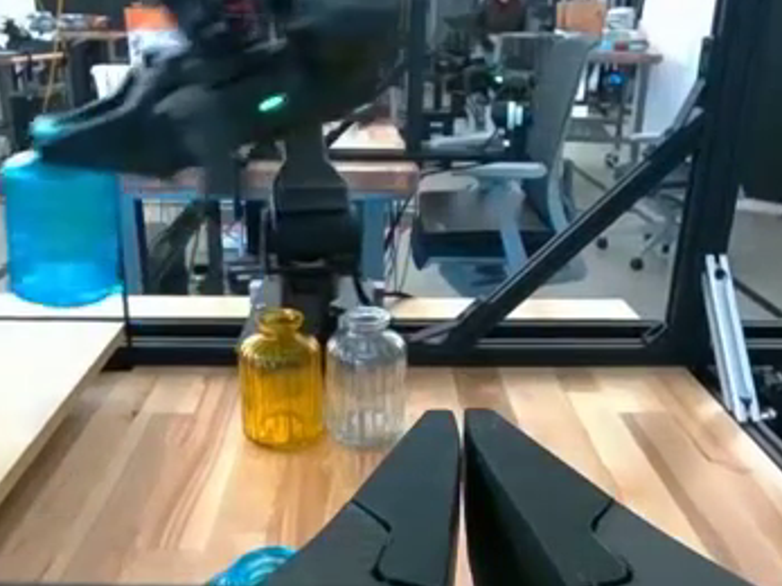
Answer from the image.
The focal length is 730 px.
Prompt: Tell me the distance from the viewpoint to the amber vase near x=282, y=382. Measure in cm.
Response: 54.1 cm.

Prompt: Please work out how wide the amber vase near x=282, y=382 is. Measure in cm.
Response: 6.1 cm.

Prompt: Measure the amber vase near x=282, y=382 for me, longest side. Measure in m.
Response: 0.103 m.

